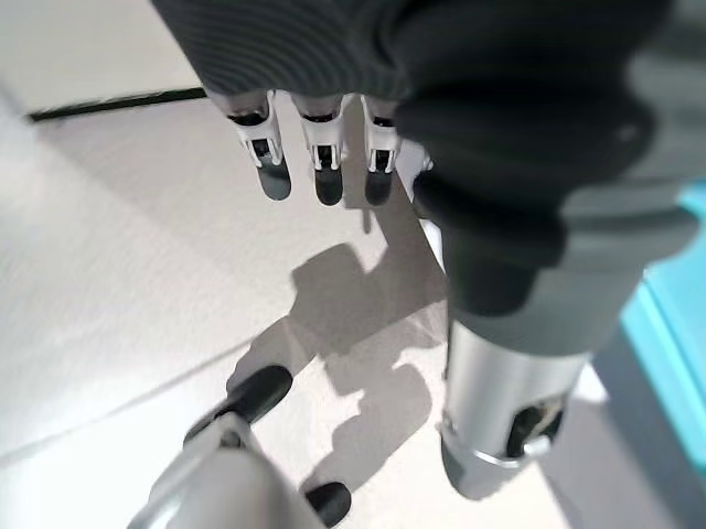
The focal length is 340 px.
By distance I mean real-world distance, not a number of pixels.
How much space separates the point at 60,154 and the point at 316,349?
558mm

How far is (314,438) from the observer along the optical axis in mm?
631

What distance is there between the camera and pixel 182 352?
58.9 centimetres

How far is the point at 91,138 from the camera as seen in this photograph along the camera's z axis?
60.1 centimetres

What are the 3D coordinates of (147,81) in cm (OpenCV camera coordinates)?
(-35.5, -37.2, 60.3)

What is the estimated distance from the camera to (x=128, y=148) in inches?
24.33

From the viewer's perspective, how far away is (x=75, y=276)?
55.9 cm

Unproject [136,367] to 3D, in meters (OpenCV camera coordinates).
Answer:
(-0.349, 0.126, 0.560)

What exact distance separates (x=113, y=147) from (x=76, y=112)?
83 mm

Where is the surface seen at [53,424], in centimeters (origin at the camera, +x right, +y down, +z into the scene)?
(-43.7, 19.9, 50.4)

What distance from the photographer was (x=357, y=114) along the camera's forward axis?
745 millimetres

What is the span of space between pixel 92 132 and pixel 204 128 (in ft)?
0.614

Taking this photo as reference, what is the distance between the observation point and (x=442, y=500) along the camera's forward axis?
69.5 cm

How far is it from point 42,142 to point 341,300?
58.3 centimetres

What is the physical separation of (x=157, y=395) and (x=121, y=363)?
0.077m

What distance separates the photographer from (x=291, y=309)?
657mm

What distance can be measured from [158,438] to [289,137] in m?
0.604

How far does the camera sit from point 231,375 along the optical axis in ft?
1.985

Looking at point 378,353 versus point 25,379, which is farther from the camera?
point 378,353
